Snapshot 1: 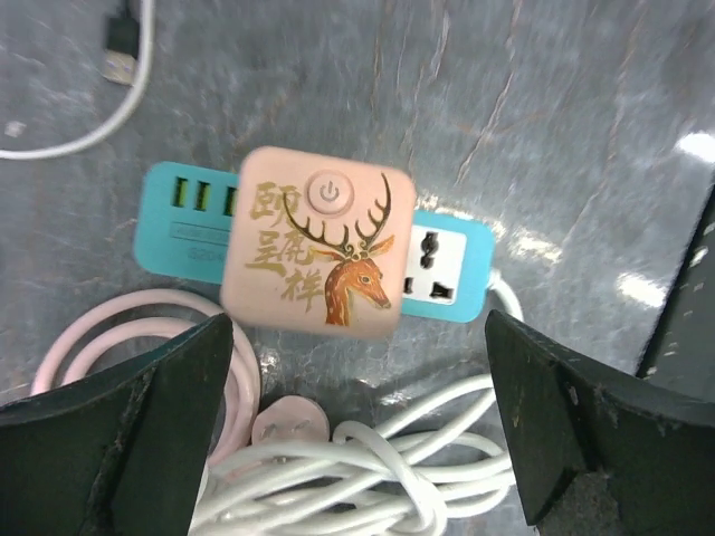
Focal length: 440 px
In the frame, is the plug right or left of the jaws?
left
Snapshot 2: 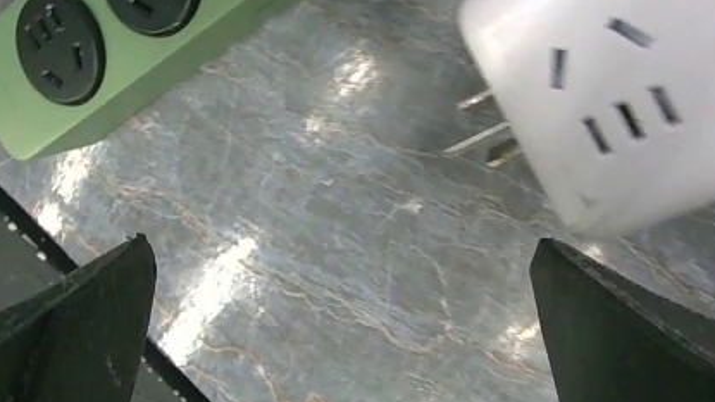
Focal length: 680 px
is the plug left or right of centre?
right
